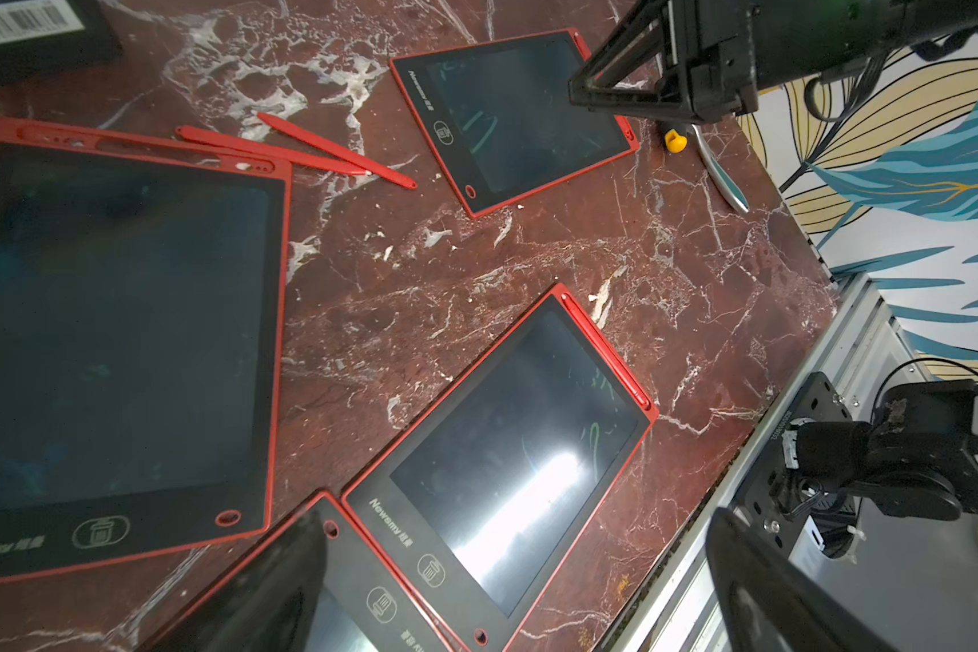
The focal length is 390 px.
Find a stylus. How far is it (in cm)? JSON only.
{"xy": [278, 124], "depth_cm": 27.4}
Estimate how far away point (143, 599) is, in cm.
19.4
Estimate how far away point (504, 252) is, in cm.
32.6
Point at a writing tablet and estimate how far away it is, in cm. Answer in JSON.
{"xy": [129, 247], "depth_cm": 22.3}
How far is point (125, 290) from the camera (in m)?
0.218
